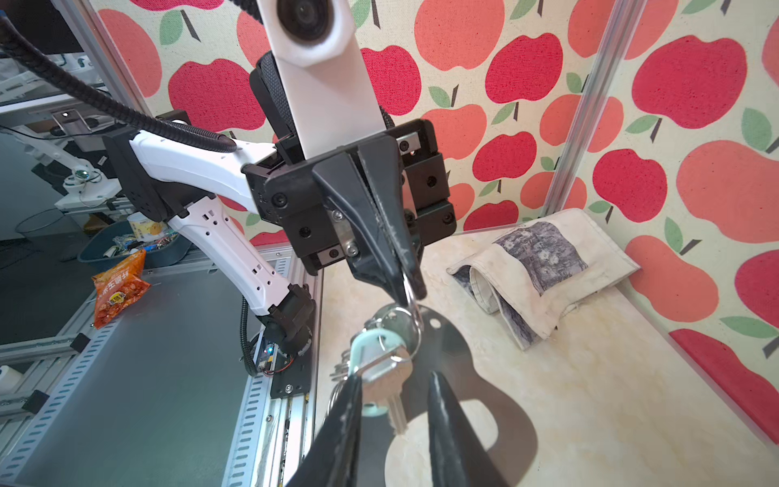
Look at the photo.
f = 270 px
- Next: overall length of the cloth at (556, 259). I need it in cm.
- About 34.8 cm
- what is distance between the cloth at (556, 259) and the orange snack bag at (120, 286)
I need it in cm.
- About 102.2 cm
